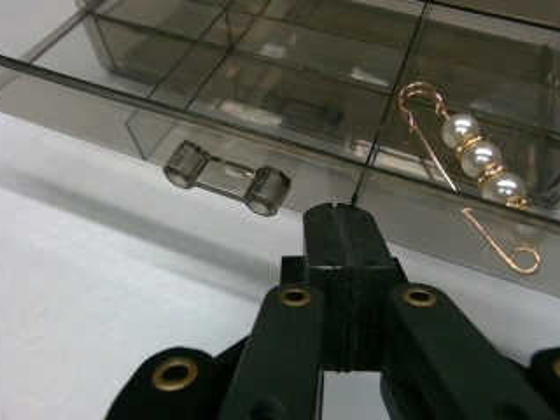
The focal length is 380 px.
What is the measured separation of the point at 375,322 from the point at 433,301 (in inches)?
0.55

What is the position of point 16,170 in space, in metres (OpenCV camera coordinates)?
(-0.115, -0.017, 0.172)

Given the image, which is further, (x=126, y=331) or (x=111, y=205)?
(x=111, y=205)

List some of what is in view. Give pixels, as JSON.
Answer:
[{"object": "box", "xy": [300, 79]}, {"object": "gold pin", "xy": [473, 165]}, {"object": "small clear handle", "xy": [228, 177]}]

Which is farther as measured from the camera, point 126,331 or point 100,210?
point 100,210

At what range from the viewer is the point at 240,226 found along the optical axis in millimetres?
154

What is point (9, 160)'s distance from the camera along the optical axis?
6.93 inches

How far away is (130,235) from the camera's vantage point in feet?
0.500

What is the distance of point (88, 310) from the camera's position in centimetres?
13.5

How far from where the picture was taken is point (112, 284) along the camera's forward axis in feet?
0.461

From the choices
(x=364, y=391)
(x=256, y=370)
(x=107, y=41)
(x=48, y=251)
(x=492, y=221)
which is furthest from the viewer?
(x=107, y=41)

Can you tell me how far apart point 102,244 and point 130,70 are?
0.339 feet

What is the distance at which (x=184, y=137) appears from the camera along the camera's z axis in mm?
100

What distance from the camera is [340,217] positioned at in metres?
0.093

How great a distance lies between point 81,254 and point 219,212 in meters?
0.054

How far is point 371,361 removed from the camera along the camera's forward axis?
77mm

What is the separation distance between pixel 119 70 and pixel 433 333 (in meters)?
0.205

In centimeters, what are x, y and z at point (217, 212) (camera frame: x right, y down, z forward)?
(-2.5, 0.1, 15.8)
